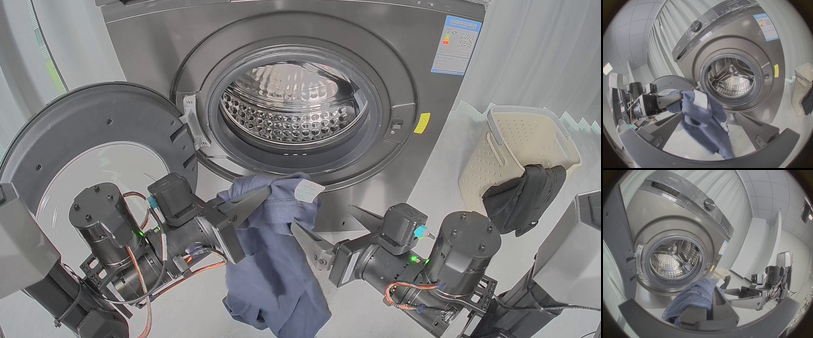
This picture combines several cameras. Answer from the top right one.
Find the depth of pixel [709, 57]. [inches] Leave out the unit.
=> 10.5
depth of pixel [691, 32]
[inches] Leave out the unit.
=> 8.5
Distance of pixel [690, 110] from the lens (inches)? Leave out the unit.
=> 3.9
Would pixel [730, 128] be more than 41 in from the camera in this shot? (yes/no)
=> No.
